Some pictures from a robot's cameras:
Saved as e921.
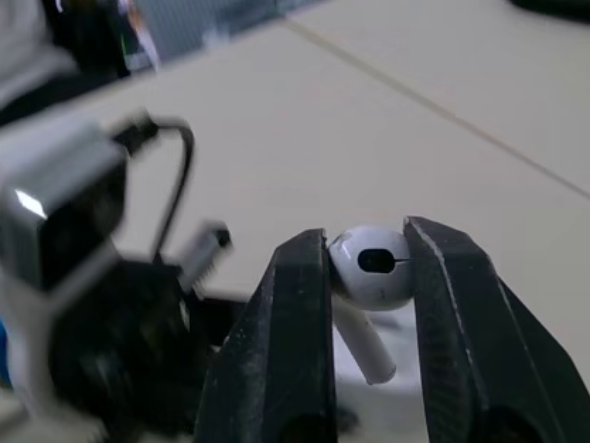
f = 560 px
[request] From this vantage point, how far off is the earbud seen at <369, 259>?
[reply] 3.8 inches
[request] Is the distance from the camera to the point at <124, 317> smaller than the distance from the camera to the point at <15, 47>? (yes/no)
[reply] yes
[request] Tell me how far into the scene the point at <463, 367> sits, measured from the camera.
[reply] 2.6 inches
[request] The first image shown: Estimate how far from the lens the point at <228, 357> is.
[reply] 2.7 inches
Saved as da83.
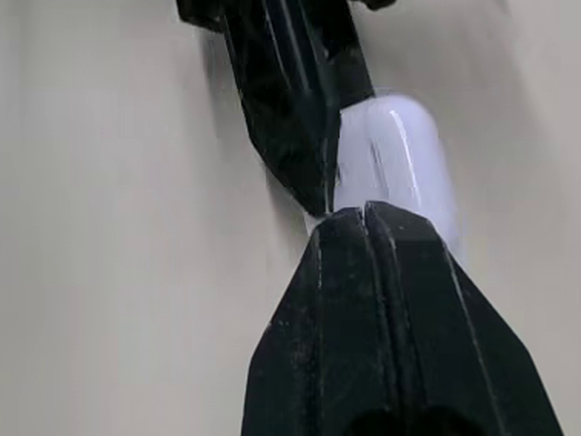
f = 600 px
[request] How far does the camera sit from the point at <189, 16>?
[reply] 7.3 inches
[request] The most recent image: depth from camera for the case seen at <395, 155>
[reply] 5.6 inches
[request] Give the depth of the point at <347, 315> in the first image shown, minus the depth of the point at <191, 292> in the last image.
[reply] -3.1 inches
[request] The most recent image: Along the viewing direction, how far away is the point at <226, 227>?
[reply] 8.0 inches
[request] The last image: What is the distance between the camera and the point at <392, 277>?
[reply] 2.8 inches
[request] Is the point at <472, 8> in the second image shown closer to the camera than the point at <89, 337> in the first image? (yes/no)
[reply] no
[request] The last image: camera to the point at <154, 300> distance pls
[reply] 7.6 inches
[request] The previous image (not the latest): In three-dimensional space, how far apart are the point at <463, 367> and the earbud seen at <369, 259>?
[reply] 1.3 inches
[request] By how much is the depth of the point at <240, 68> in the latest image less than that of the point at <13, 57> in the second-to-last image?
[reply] 40.7 inches
